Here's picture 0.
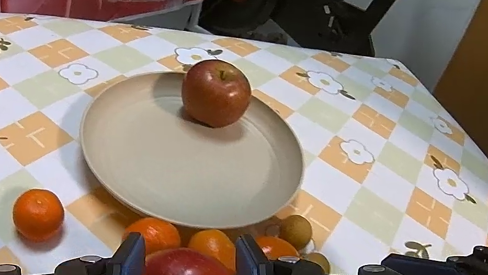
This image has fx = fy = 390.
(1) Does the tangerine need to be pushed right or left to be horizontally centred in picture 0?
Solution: right
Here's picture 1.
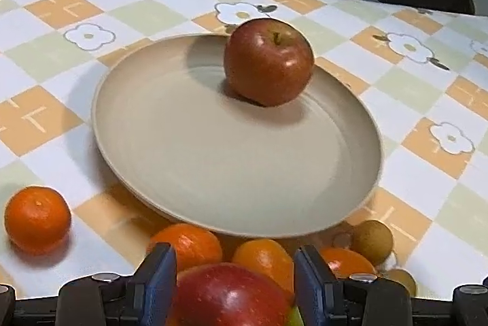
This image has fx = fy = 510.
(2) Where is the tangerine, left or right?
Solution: left
